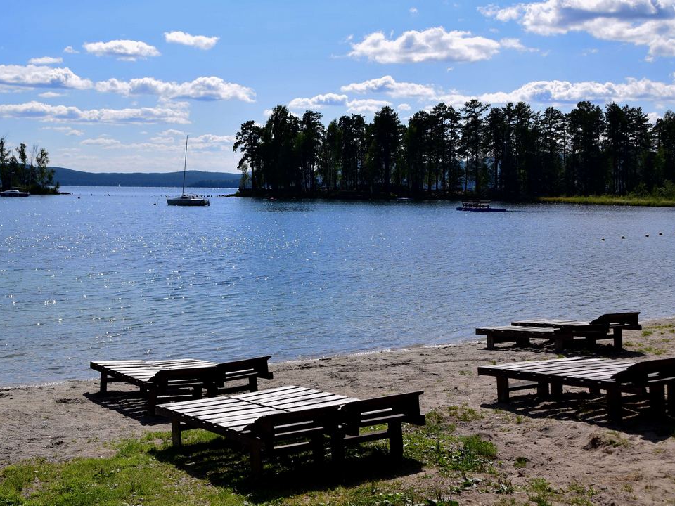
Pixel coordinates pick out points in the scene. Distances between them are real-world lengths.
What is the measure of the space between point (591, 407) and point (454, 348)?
8417 millimetres

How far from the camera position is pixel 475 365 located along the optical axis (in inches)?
690

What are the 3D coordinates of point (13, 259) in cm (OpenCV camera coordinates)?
(-2086, 43, 4906)

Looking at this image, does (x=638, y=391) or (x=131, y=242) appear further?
(x=131, y=242)

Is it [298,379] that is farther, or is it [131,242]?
[131,242]

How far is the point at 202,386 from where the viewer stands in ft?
47.0

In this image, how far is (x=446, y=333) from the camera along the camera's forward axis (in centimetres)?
2449

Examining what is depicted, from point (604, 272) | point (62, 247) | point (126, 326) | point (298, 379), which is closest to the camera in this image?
point (298, 379)

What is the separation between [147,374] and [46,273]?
30.2 metres

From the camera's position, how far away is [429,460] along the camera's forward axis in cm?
994

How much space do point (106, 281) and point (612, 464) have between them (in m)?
32.4

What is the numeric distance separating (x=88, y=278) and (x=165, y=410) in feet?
99.4

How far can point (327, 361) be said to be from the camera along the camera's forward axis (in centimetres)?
1925

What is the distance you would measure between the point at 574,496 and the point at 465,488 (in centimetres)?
119

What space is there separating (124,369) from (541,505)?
9.39m

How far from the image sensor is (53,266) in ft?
150

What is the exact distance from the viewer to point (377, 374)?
1702cm

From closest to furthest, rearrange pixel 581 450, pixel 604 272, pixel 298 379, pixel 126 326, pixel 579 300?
pixel 581 450 → pixel 298 379 → pixel 126 326 → pixel 579 300 → pixel 604 272

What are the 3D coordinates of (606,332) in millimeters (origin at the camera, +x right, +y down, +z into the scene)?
(6544, 1927, 18842)

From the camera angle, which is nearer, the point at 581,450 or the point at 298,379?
the point at 581,450

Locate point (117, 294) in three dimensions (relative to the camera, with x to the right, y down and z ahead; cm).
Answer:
(-960, 182, 3330)

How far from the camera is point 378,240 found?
6701 centimetres

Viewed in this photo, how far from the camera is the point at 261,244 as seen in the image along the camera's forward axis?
208 ft
